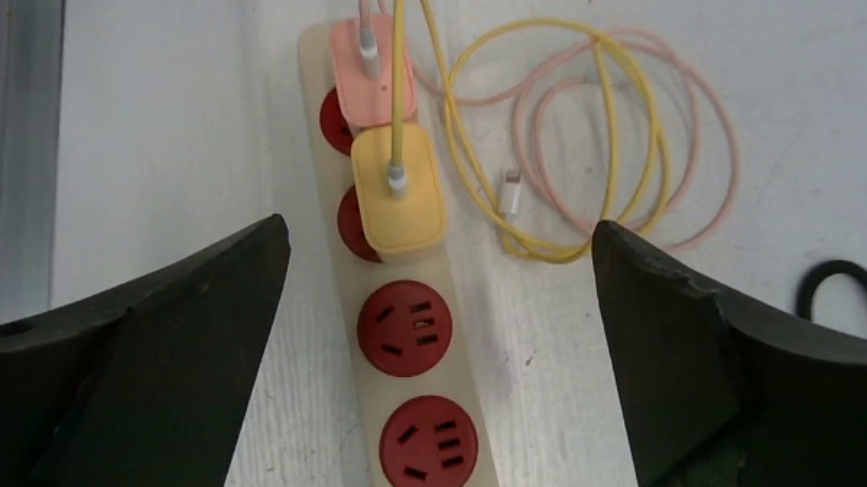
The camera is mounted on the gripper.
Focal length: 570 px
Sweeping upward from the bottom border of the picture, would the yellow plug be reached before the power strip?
No.
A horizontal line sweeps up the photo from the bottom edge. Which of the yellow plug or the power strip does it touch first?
The power strip.
